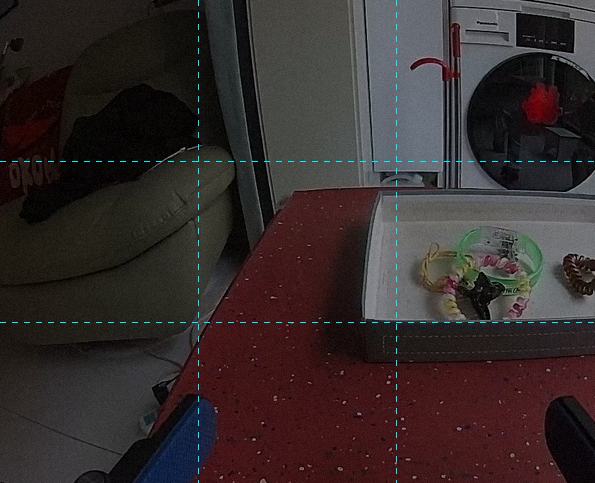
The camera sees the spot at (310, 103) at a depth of 96.8 centimetres.
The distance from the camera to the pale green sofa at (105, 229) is 85.9 centimetres.
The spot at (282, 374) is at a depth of 25.5 centimetres.
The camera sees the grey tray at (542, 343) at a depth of 20.7 centimetres.
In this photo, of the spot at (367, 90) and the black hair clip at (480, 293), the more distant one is the spot at (367, 90).
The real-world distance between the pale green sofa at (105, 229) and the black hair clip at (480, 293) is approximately 84.2 centimetres.
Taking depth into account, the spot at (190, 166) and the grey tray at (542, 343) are 88.8 centimetres apart.
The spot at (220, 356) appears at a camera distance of 28.0 centimetres.
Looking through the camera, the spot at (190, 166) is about 94.9 centimetres away.
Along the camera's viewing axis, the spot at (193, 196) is 86.0 centimetres out.
